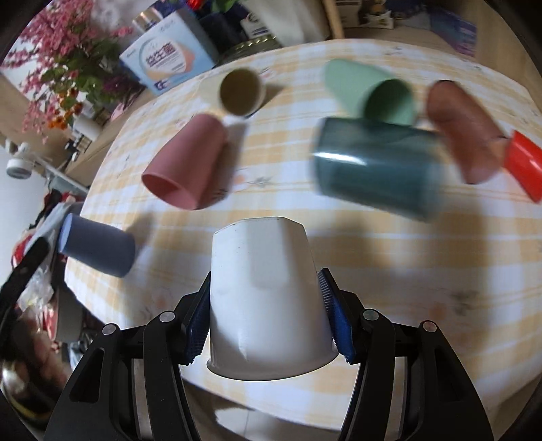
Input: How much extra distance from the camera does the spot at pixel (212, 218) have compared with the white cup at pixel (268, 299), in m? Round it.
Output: Approx. 0.14 m
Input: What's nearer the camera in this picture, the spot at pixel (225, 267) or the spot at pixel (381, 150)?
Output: The spot at pixel (225, 267)
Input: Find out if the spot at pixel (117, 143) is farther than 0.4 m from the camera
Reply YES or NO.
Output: YES
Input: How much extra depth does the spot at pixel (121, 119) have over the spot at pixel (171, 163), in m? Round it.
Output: Approx. 0.52 m
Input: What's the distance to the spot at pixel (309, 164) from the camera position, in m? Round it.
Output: Approx. 0.20 m
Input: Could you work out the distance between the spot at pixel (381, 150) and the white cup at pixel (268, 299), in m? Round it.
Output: Approx. 0.11 m
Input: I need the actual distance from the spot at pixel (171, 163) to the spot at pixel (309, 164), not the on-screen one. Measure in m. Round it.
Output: Approx. 0.13 m
